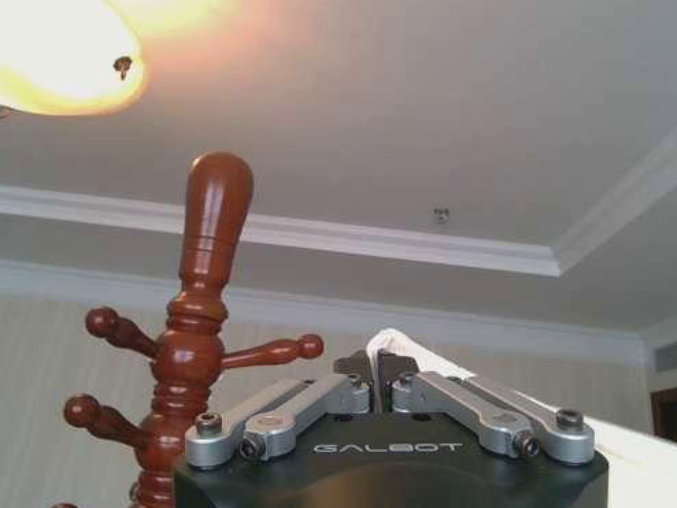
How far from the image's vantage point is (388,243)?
2.94m

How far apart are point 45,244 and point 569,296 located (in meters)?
3.26

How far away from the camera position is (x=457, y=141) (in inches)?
82.13

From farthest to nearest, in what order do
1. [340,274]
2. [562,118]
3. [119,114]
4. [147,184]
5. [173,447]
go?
[340,274], [147,184], [119,114], [562,118], [173,447]

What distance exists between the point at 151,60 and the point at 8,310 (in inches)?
110.11

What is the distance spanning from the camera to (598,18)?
1.46 metres

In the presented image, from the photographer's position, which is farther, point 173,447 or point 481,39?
point 481,39

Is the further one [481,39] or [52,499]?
[52,499]

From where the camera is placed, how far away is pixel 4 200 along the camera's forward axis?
2926 millimetres

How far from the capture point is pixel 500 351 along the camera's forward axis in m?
3.80

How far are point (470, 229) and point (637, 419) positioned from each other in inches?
79.79

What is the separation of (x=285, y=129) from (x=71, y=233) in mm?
1717

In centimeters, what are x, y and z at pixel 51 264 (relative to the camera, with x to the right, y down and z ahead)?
(-203.6, 7.7, 382.7)

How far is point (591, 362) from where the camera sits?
3.79 m

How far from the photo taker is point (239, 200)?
2.243ft

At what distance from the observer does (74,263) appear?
3723 mm

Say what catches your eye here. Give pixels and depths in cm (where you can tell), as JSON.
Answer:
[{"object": "lit ceiling lamp", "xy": [13, 30], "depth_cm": 112.1}, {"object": "red-brown wooden coat stand", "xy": [196, 360], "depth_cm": 61.1}, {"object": "clothes", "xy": [391, 345]}]

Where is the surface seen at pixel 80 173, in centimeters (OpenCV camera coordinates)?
(-129.3, -40.6, 269.3)
